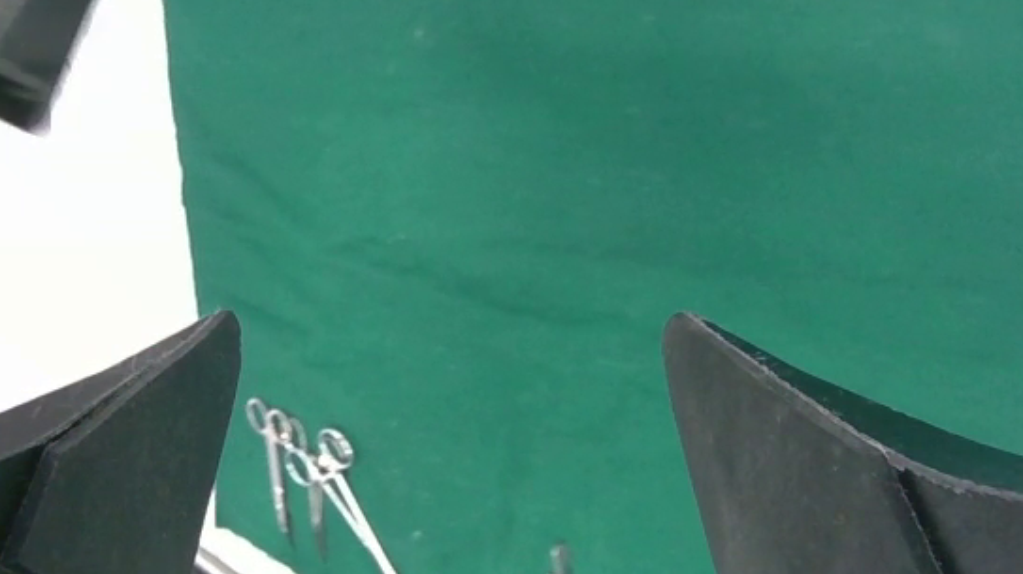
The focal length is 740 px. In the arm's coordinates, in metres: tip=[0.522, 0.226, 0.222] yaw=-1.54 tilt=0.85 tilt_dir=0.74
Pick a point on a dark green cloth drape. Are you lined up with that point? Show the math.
Dark green cloth drape: pixel (487, 143)
Where the gripper would land if lowered straight down: (747, 173)
Error right in the picture ≈ -0.131 m
Error up in the picture ≈ 0.001 m
Picture right, in the arm's axes = (cos(yaw), sin(yaw)) = (cos(-1.54), sin(-1.54)) = (0.031, -1.000)
Picture up, in the arm's axes = (-sin(yaw), cos(yaw)) = (1.000, 0.031)
Move = error right × picture right + error up × picture up = -0.131 × (0.031, -1.000) + 0.001 × (1.000, 0.031) = (-0.003, 0.131) m
Goal = tip + move = (0.522, 0.226) + (-0.003, 0.131) = (0.519, 0.357) m
Length of the move = √((-0.003)² + 0.131²) = 0.131 m
Lined up (within 0.02 m)? 0.131 ≥ 0.02, so no
